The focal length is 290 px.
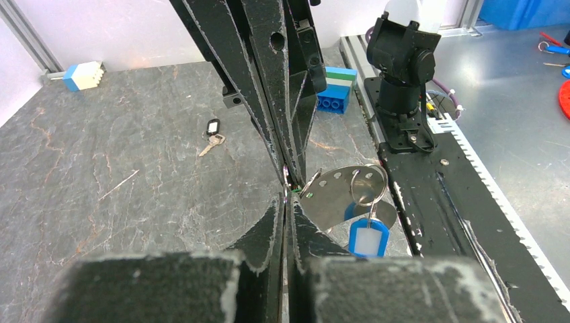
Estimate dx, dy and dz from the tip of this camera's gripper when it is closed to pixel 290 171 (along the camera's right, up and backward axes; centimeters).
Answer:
(0.3, 1.4, -1.3)

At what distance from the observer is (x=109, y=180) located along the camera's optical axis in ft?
1.451

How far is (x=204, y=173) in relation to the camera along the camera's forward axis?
43.3 cm

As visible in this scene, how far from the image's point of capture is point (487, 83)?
1.716ft

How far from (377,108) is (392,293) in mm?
482

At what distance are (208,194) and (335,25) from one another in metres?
0.515

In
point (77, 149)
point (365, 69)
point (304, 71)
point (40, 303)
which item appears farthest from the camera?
point (365, 69)

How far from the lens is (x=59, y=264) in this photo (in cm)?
35.2

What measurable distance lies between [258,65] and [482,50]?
642 mm

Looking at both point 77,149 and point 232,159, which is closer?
point 232,159

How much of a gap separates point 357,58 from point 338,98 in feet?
0.638

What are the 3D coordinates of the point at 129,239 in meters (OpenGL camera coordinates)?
(-0.203, -0.098, -0.367)

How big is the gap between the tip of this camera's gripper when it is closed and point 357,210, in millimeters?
43

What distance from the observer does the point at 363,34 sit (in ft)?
2.300

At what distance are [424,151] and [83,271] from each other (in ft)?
1.448

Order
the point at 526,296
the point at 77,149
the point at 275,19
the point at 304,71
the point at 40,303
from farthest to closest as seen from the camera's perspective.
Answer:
the point at 77,149 > the point at 40,303 > the point at 526,296 > the point at 304,71 > the point at 275,19

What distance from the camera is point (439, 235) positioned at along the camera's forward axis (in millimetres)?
333

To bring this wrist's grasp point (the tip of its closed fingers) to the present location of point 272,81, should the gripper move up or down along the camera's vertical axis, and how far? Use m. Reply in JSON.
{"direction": "up", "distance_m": 0.061}

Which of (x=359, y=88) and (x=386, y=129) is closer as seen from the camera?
(x=386, y=129)

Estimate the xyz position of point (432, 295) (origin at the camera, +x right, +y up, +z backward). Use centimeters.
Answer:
(1.5, -1.4, -3.1)

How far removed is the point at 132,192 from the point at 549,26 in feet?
2.937

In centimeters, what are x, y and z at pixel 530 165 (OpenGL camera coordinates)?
(32.4, -0.5, -38.8)

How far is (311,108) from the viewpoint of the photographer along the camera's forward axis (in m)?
0.200

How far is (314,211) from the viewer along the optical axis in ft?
0.517

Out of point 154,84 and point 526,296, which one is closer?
point 526,296

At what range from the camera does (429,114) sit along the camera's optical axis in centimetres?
48.1

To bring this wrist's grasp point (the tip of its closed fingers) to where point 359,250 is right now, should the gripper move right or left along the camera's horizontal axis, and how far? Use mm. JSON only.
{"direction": "right", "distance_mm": 47}
